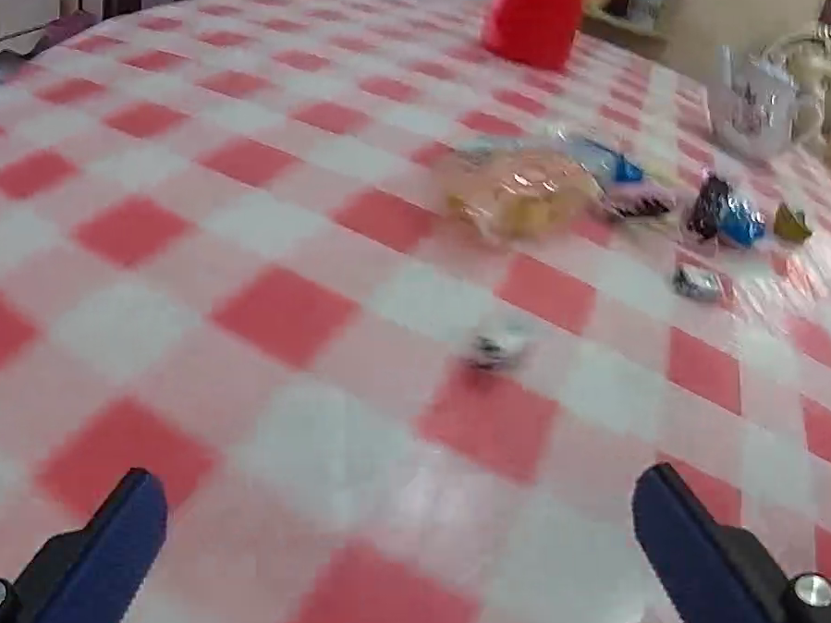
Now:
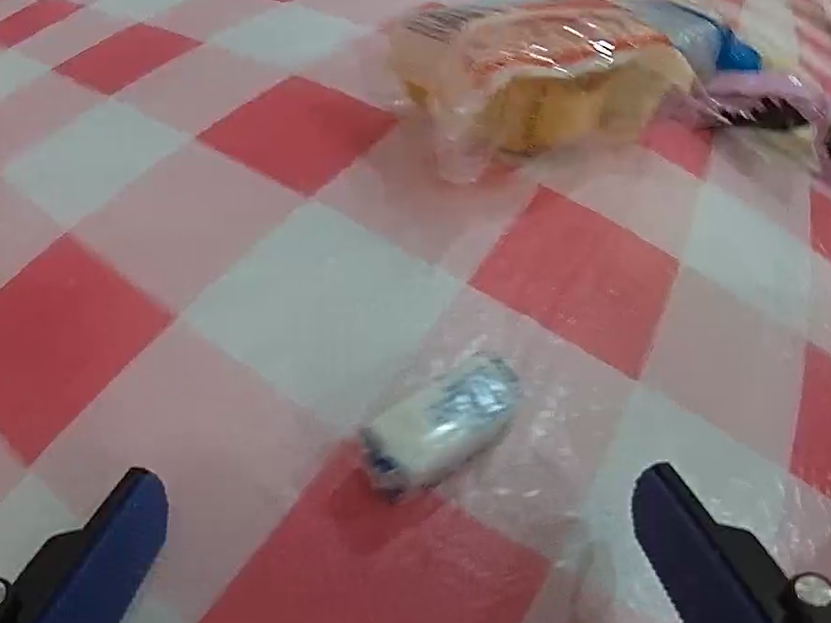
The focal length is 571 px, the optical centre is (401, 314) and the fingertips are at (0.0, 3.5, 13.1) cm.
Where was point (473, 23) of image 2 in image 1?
[487, 165]
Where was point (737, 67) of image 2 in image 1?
[627, 180]
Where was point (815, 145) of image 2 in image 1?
[678, 224]
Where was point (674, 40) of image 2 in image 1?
[587, 168]
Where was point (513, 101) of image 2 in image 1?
[511, 208]
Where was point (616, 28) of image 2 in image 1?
[559, 165]
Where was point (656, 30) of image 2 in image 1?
[577, 163]
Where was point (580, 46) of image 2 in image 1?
[543, 177]
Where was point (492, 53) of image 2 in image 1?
[500, 180]
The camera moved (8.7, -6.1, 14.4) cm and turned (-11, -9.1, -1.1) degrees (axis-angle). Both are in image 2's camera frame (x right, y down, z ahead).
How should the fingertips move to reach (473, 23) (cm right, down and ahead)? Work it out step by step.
In image 1: (487, 165)
Lens distortion: significant, but it mostly cancels in the depth
Without the rotation = (487, 165) rotated by (11, 9.1, 1.1) degrees = (598, 34)
Parallax in x = 598 − 473 = 125 px
Pixels from centre = 598 − 401 = 197 px
Depth = (focal length × move right − pixels from centre × move ahead) ÷ parallax = (571 × 8.7 − 197 × 14.4) ÷ 125 = (4967.7 − 2836.8) ÷ 125 = 2130.9 ÷ 125 = 17.0 cm
Right of the camera ≈ 2.4 cm
Down from the camera ≈ -9.6 cm
Offset = (right, down, depth) − fingertips = (2.4, -9.6, 17.0) − (0.0, 3.5, 13.1) = (2.4, -13.1, 3.9) cm
Between the fingers? no
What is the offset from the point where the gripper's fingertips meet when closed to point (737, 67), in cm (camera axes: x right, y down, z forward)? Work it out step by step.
In image 1: (627, 180)
Lens distortion: too large to triangulate
Depth ≈ 24.4 cm
Right of the camera ≈ 17.8 cm
Down from the camera ≈ -13.1 cm
Offset = (right, down, depth) − fingertips = (17.8, -13.1, 24.4) − (0.0, 3.5, 13.1) = (17.8, -16.6, 11.3) cm
Between the fingers? no
